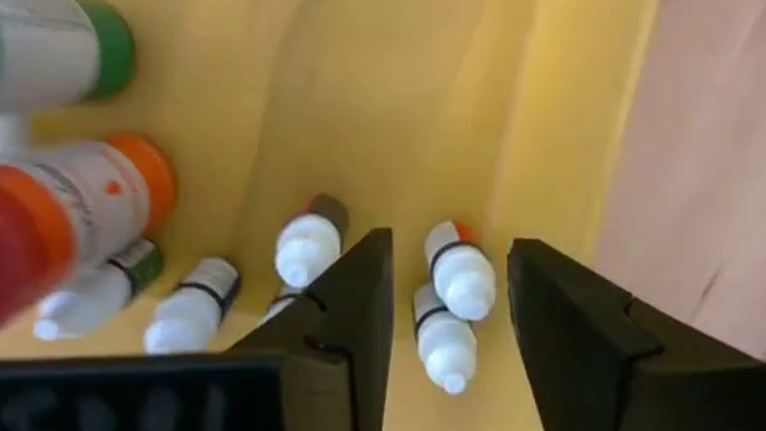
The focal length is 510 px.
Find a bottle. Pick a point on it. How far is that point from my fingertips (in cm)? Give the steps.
Where the fingertips would meet: at (458, 254), depth ≈ 11.0 cm
Bottle: at (191, 314), depth ≈ 14.1 cm
Ahead = object depth - fingertip depth = 14.1 - 11.0 = 3.1 cm
Right of the fingertips ≈ -7.2 cm
Down from the fingertips ≈ 2.3 cm
Total distance = sqrt(ahead^2 + right^2 + down^2) = sqrt(3.1^2 + (-7.2)^2 + 2.3^2) = 8.2 cm
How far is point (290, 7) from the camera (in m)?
0.16
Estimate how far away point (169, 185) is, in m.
0.16
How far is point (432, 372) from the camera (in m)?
0.14
